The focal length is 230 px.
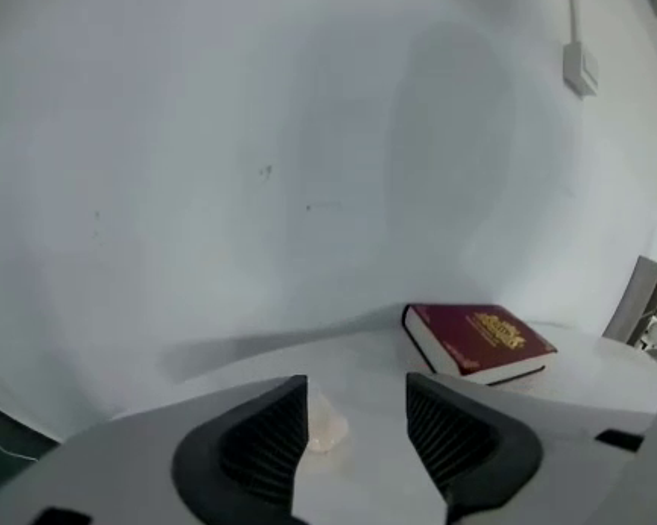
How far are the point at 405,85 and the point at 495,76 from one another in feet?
0.53

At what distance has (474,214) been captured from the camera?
31.6 centimetres

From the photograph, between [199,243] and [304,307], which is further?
[304,307]

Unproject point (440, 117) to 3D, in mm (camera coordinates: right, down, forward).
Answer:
(147, -198, 257)

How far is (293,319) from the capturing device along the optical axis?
33.7 cm

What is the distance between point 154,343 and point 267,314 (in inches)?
8.06

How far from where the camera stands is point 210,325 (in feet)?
1.06

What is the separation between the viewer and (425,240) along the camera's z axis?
1.053 feet

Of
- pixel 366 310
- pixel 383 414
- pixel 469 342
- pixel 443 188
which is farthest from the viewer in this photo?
pixel 366 310

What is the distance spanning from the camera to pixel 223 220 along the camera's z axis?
0.899 feet

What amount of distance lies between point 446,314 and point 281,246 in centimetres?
27.1

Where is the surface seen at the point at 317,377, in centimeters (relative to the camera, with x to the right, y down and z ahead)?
(-1.4, 13.3, 25.0)

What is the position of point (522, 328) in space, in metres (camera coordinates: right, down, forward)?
(0.333, 0.116, 0.306)

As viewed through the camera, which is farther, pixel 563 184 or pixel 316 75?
pixel 563 184

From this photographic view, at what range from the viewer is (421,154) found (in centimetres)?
27.3

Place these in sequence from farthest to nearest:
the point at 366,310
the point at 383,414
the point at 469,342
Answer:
the point at 366,310 → the point at 469,342 → the point at 383,414

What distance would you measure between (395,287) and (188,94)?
37.8 centimetres

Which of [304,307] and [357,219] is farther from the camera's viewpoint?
[304,307]

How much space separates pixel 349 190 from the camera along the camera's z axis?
0.28 metres

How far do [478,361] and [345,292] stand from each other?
20.4 cm

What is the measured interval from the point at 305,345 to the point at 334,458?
154 millimetres

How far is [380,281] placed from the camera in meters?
0.34

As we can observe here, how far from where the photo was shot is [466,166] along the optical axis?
28.6 centimetres
